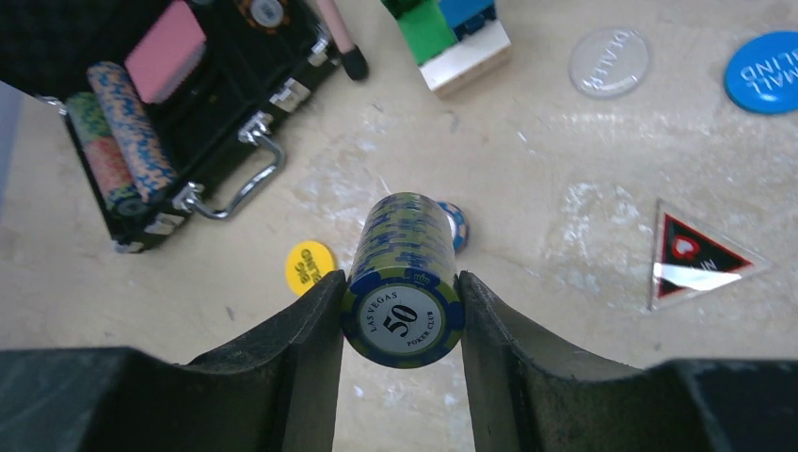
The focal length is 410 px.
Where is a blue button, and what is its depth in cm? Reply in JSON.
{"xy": [764, 71], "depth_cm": 24.3}
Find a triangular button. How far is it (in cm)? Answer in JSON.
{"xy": [696, 259], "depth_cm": 25.0}
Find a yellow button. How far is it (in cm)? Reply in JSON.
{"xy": [309, 266], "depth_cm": 35.4}
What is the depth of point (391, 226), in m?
0.15
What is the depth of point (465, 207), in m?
0.31
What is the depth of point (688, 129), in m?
0.26
